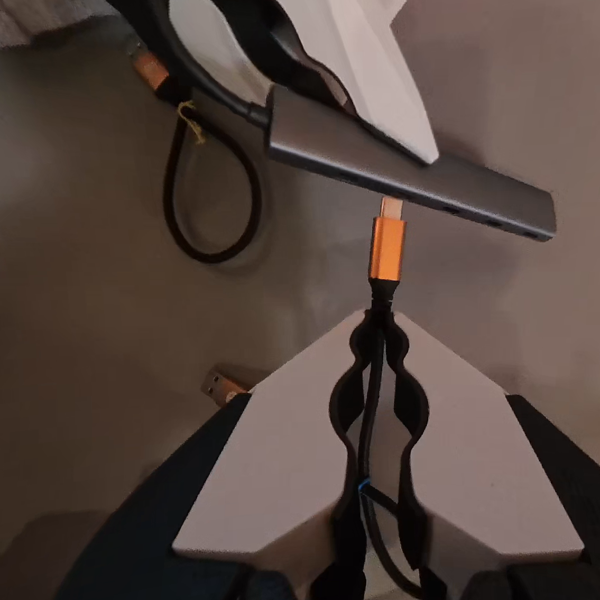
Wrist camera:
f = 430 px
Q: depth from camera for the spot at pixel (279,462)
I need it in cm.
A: 7.9 centimetres
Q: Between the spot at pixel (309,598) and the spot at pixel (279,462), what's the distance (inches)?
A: 5.9 inches
